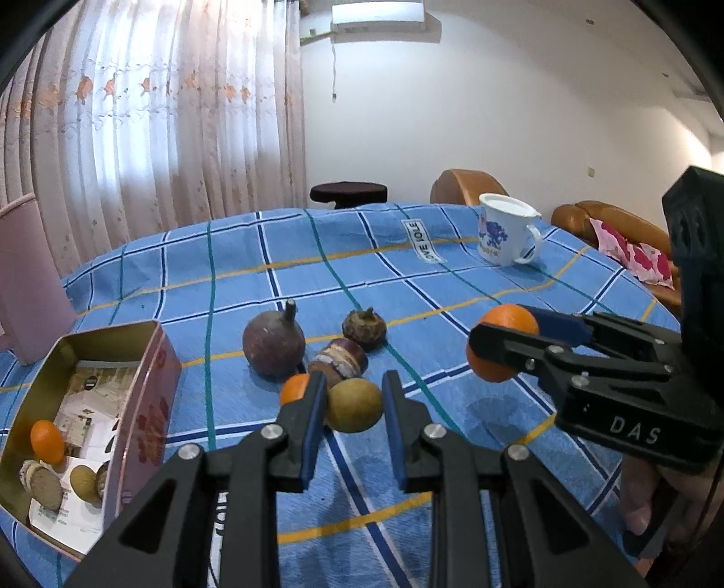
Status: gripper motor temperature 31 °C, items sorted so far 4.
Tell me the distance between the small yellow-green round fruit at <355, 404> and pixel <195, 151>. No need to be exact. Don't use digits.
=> One hundred forty-six centimetres
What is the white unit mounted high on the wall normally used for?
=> It is an air conditioner, used to cool a room.
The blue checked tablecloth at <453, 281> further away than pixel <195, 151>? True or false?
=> False
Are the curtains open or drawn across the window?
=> Drawn across the window
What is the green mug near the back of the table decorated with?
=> The mug is white, with a blue floral design.
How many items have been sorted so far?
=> 4 items
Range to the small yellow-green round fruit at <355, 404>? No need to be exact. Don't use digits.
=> Twelve centimetres
